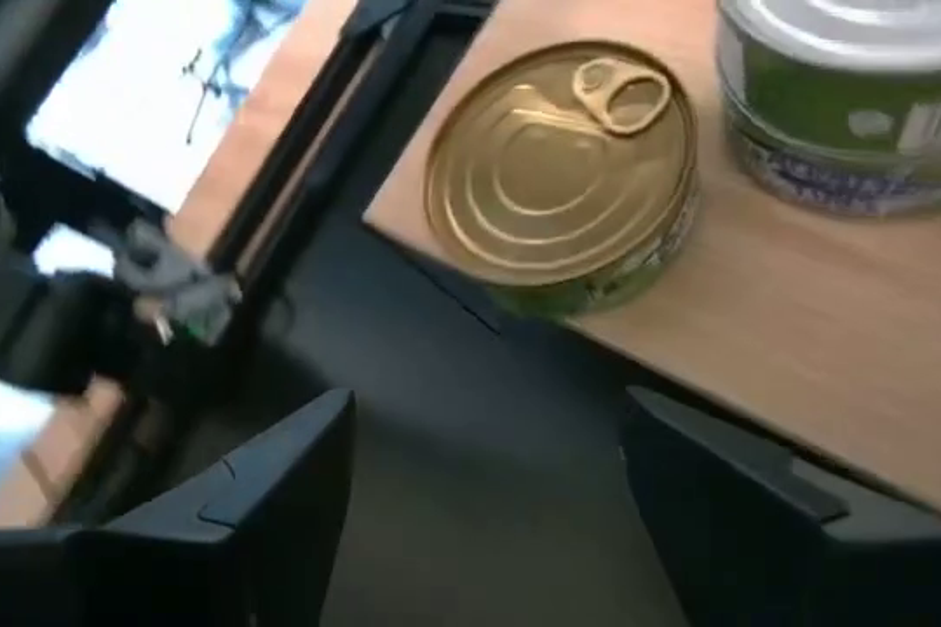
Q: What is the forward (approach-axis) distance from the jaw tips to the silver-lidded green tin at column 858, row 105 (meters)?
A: 0.031 m
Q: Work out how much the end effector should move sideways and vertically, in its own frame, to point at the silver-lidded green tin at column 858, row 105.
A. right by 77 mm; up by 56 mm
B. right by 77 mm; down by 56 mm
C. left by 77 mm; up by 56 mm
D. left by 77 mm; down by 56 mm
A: A. right by 77 mm; up by 56 mm
